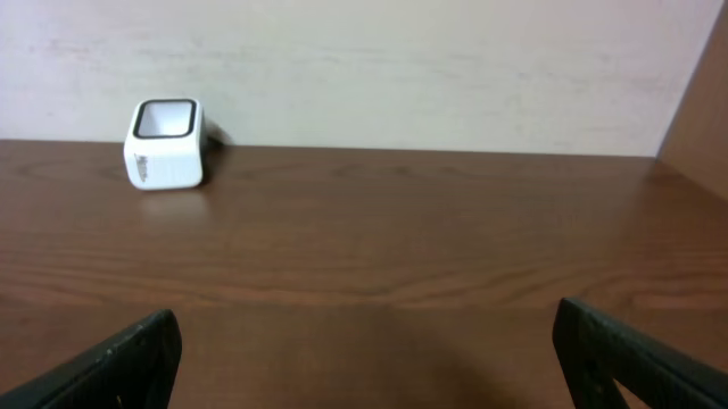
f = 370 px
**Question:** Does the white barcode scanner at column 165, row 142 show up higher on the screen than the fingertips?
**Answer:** Yes.

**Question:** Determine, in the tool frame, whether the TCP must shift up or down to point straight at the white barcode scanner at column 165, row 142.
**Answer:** Down.

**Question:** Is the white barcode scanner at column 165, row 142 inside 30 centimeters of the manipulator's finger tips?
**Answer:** No.

